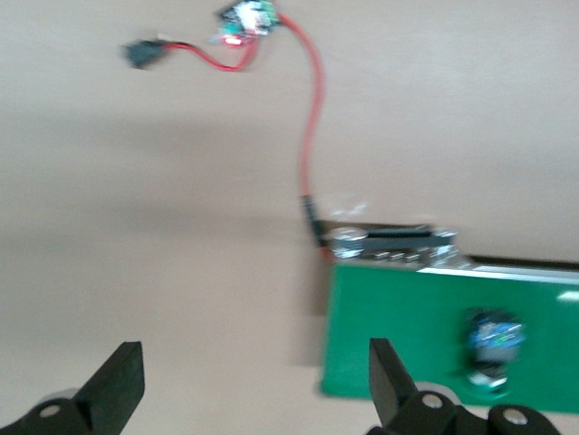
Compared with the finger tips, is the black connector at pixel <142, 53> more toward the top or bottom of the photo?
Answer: top
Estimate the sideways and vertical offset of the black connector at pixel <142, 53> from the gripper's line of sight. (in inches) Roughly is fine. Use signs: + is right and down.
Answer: -5, -7
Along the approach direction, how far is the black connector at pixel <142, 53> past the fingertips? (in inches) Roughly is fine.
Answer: 8
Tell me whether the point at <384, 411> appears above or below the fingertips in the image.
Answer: below
